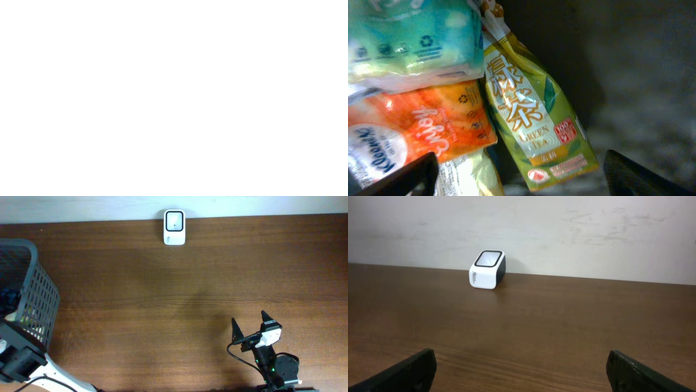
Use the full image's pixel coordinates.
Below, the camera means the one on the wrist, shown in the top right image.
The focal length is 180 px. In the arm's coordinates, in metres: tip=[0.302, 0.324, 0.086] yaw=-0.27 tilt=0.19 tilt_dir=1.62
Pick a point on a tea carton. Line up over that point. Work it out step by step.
Tea carton: pixel (535, 125)
Spot straight below the gripper: (523, 140)
Error right in the picture: about 0.007 m
Error up in the picture: about 0.011 m
Picture right, in the arm's axes = (cos(yaw), sin(yaw)) = (cos(-0.27), sin(-0.27)) = (0.964, -0.267)
Picture up, in the arm's axes = (-sin(yaw), cos(yaw)) = (0.267, 0.964)
Move = error right * picture right + error up * picture up = 0.007 * (0.964, -0.267) + 0.011 * (0.267, 0.964) = (0.010, 0.009) m
Target = tip + move = (0.302, 0.324) + (0.010, 0.009) = (0.312, 0.333) m
Distance to move = sqrt(0.010^2 + 0.009^2) = 0.013 m
Lined up before the move (within 0.02 m)? 0.013 < 0.02, so yes
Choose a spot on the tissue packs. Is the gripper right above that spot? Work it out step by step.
Tissue packs: pixel (419, 128)
Spot straight below the gripper: (523, 140)
Error right in the picture: about -0.070 m
Error up in the picture: about 0.008 m
Picture right, in the arm's axes = (cos(yaw), sin(yaw)) = (cos(-0.27), sin(-0.27)) = (0.964, -0.267)
Picture up, in the arm's axes = (-sin(yaw), cos(yaw)) = (0.267, 0.964)
Move = error right * picture right + error up * picture up = -0.070 * (0.964, -0.267) + 0.008 * (0.267, 0.964) = (-0.065, 0.026) m
Target = tip + move = (0.302, 0.324) + (-0.065, 0.026) = (0.237, 0.350) m
Distance to move = sqrt((-0.065)^2 + 0.026^2) = 0.070 m
Lined up (within 0.02 m)? 0.070 >= 0.02, so no
